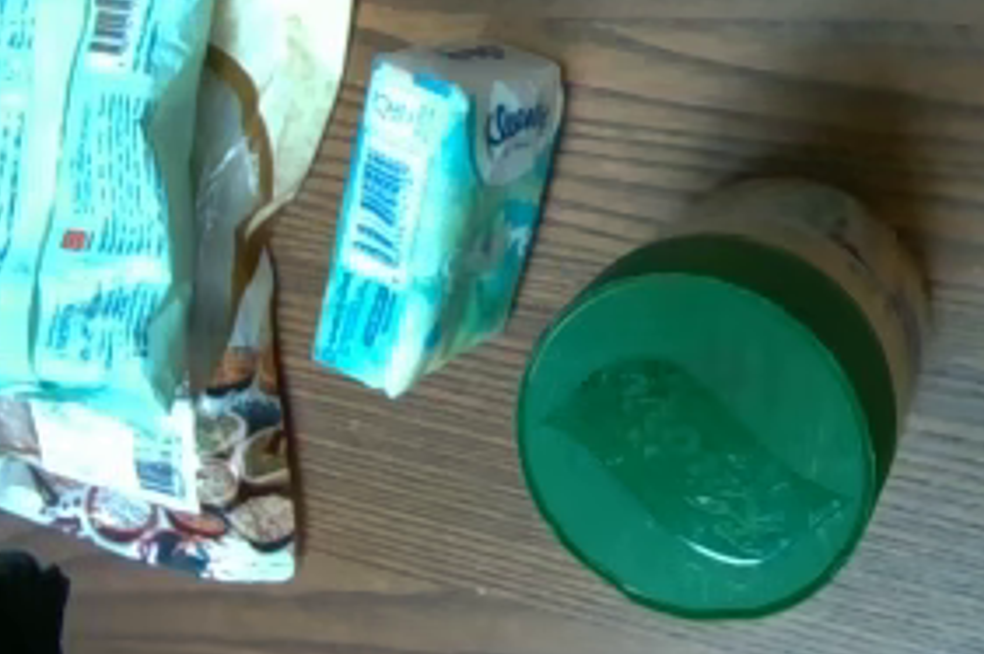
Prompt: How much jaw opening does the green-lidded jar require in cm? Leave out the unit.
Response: 6.0

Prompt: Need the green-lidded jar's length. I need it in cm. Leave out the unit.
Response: 9.1

